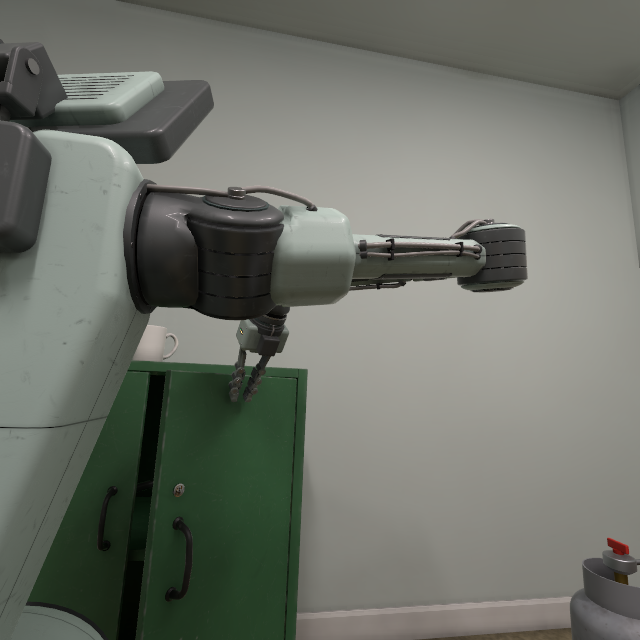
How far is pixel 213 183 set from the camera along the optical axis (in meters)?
1.477

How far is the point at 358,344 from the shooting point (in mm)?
1467

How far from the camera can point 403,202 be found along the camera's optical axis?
1.614 metres

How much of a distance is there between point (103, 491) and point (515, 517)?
4.775ft

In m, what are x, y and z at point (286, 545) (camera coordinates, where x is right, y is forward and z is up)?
(-0.077, 0.854, -0.519)

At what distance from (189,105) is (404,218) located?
130.7 cm

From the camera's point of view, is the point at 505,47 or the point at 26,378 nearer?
the point at 26,378

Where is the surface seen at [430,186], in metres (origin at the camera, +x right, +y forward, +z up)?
(0.492, 1.652, 0.594)

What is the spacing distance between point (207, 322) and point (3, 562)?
3.835ft

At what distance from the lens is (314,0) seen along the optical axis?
59.35 inches

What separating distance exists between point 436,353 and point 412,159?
0.869 metres

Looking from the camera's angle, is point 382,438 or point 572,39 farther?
point 572,39

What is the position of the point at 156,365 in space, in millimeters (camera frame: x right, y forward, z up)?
(-386, 877, -107)

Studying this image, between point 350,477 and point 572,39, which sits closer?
point 350,477

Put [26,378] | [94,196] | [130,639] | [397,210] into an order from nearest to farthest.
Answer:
[26,378]
[94,196]
[130,639]
[397,210]

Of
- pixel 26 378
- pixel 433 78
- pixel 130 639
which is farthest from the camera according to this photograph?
pixel 433 78

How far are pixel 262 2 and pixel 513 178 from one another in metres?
1.328

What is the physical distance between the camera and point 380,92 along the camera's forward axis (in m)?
1.692

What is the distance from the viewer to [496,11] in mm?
1522

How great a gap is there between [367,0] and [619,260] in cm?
161.5

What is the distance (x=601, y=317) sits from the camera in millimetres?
1692

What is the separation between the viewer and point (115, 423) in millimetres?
840

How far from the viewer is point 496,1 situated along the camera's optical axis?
1483 mm
